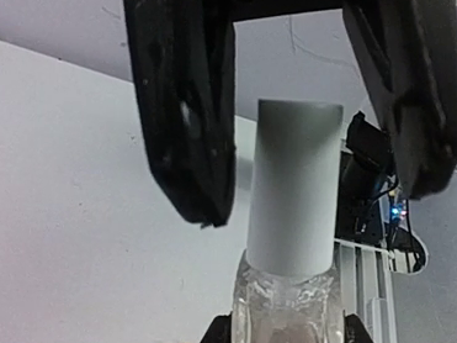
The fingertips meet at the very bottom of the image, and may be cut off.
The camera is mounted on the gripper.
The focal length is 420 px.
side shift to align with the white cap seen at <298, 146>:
Right 0.001 m.
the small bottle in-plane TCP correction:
Left 0.001 m / up 0.025 m.
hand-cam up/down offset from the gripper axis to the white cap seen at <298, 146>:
Up 0.053 m.
